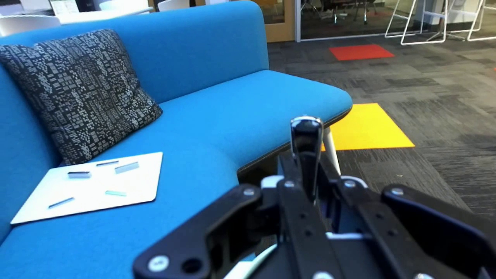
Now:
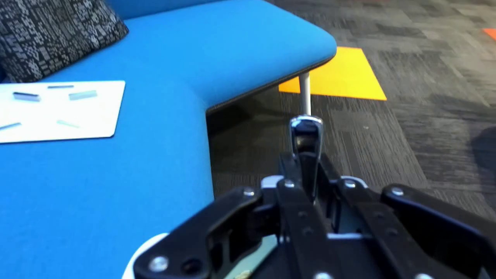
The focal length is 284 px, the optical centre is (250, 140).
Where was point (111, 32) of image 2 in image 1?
[148, 113]
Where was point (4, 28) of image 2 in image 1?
[64, 119]
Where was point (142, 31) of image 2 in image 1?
[175, 110]
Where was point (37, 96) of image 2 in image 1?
[88, 173]
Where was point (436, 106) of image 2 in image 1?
[469, 146]
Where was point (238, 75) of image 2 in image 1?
[263, 135]
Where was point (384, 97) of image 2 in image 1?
[412, 144]
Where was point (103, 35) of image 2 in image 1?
[142, 116]
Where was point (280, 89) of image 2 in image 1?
hidden
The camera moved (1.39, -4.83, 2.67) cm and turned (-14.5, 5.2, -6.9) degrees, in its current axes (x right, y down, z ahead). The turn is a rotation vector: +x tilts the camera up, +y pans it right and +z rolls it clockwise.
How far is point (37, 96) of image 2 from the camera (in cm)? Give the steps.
Same point in image 1: (88, 173)
Lens distortion: small
Without the rotation = (88, 173) rotated by (14.5, -5.2, 6.9) degrees = (51, 78)
Disparity in y = 78 - 96 = -18 px
Pixels from centre = 78 - 140 = -62 px
Depth = (focal length × move down - pixels from centre × move ahead) / disparity = (284 × (-4.83) - (-62) × 2.67) / (-18) = (-1371.72 - (-165.54)) / (-18) = -1206.18 / (-18) = 67.0 cm
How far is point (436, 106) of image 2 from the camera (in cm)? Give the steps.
Same point in image 1: (469, 146)
Lens distortion: small
Without the rotation = (469, 146) rotated by (14.5, -5.2, 6.9) degrees = (435, 99)
Disparity in y = 99 - 106 = -7 px, too small to triangulate
Depth by eye ≈ 159.7 cm
